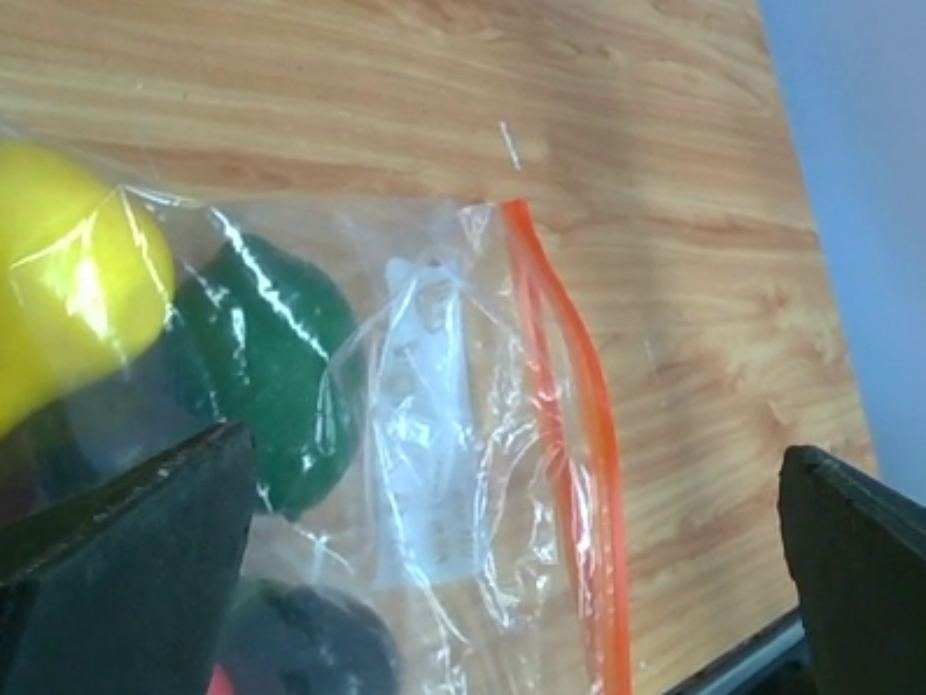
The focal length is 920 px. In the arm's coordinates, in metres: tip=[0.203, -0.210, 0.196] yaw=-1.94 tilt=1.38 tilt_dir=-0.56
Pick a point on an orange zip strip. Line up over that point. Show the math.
Orange zip strip: pixel (605, 595)
Where the gripper would land: (55, 579)
Offset right in the image ≈ 0.152 m
Offset up in the image ≈ 0.008 m
Image right, in the arm's axes = (cos(yaw), sin(yaw)) = (cos(-1.94), sin(-1.94)) = (-0.361, -0.933)
Image up, in the arm's axes = (-sin(yaw), cos(yaw)) = (0.933, -0.361)
Move = offset right × image right + offset up × image up = 0.152 × (-0.361, -0.933) + 0.008 × (0.933, -0.361) = (-0.047, -0.145) m
New position = tip + move = (0.203, -0.210) + (-0.047, -0.145) = (0.156, -0.355) m
Length of the move = √((-0.047)² + (-0.145)²) = 0.152 m
Lined up before moving (within 0.02 m)? 0.152 ≥ 0.02, so no
